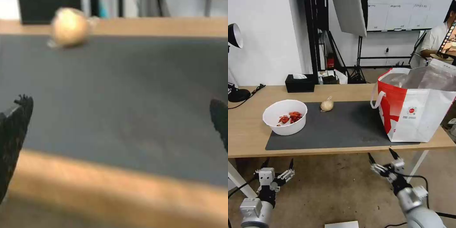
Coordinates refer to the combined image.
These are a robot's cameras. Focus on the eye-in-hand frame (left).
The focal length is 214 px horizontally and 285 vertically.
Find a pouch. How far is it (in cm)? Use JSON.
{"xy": [69, 28], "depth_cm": 46.7}
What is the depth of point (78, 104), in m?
0.286
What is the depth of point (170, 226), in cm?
17.5
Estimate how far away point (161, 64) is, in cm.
37.6
